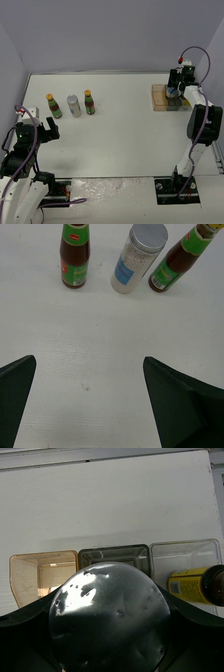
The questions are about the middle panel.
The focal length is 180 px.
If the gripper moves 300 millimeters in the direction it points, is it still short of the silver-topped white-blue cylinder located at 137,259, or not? no
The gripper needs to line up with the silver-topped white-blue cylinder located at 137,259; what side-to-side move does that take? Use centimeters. Around 7.2 centimeters right.
